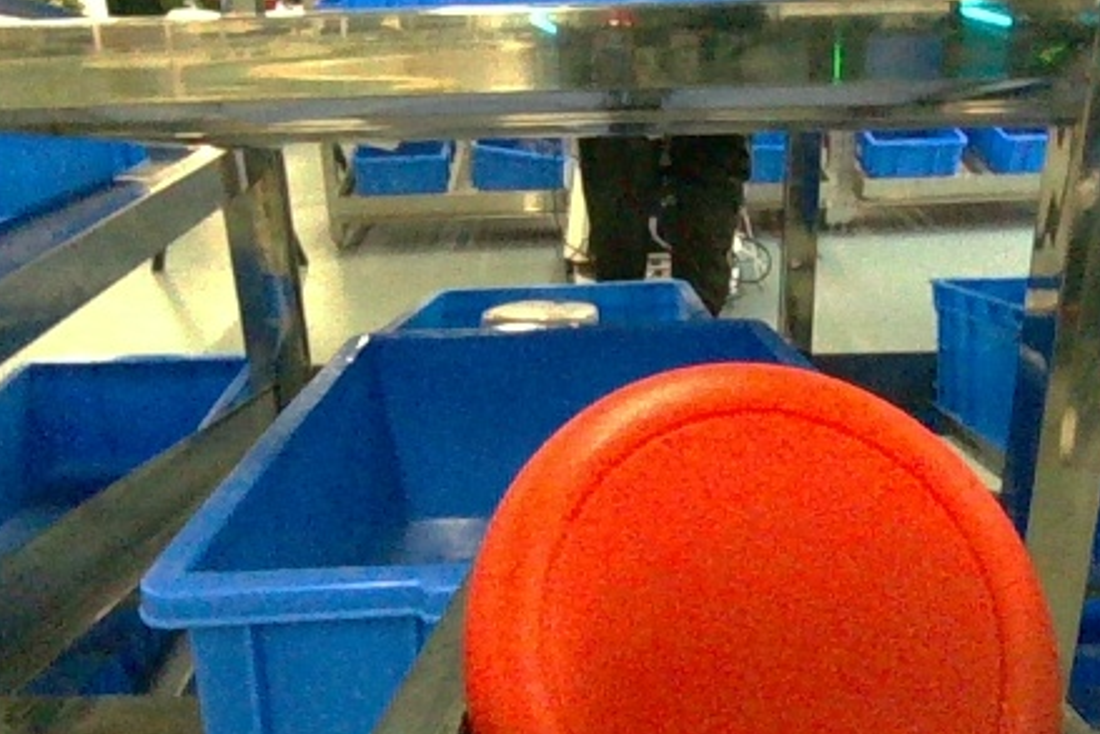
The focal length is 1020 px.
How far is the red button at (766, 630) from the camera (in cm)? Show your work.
Actual size: about 3.8 cm
Edges: (464, 630), (1051, 630)
Size in the image = 1051 - 464 = 587 px
Depth = focal length * actual size / size in the image = 1020 * 3.8 / 587 = 6.6 cm
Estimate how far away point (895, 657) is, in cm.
6.3
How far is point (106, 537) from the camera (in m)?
0.822
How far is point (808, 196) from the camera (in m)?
1.241
